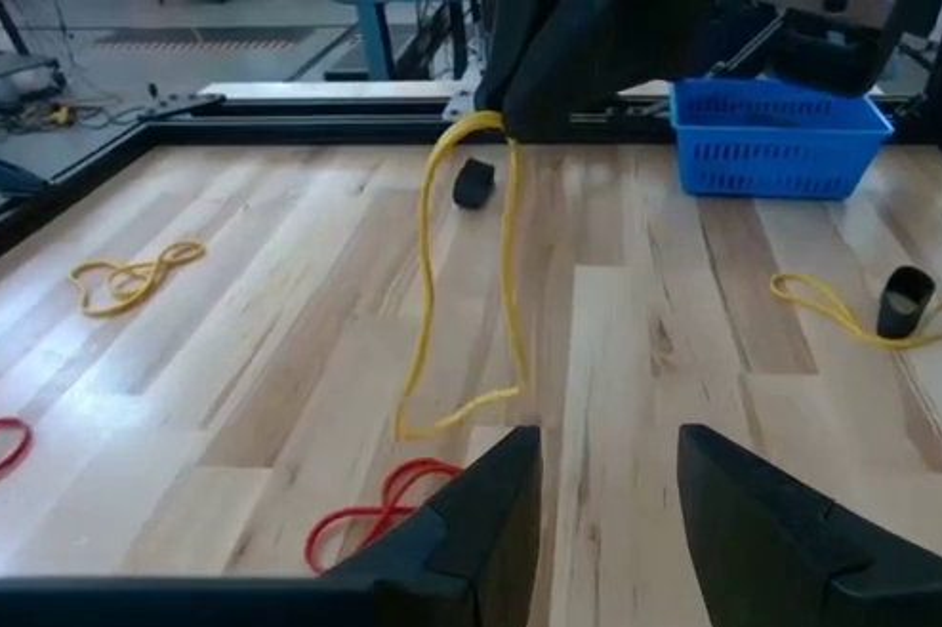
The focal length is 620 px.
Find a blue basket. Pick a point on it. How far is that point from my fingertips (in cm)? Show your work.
Where the fingertips would meet: pixel (618, 456), depth ~ 11.0 cm
Blue basket: pixel (775, 140), depth ~ 43.3 cm
Ahead = object depth - fingertip depth = 43.3 - 11.0 = 32.3 cm
Right of the fingertips ~ 14.1 cm
Down from the fingertips ~ -16.6 cm
Straight-line distance = sqrt(ahead**2 + right**2 + down**2) = sqrt(32.3**2 + 14.1**2 + (-16.6)**2) = 39.0 cm
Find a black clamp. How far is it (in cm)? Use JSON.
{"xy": [906, 296], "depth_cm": 36.0}
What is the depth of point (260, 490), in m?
0.27
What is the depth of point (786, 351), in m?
0.34
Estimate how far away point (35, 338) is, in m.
0.36
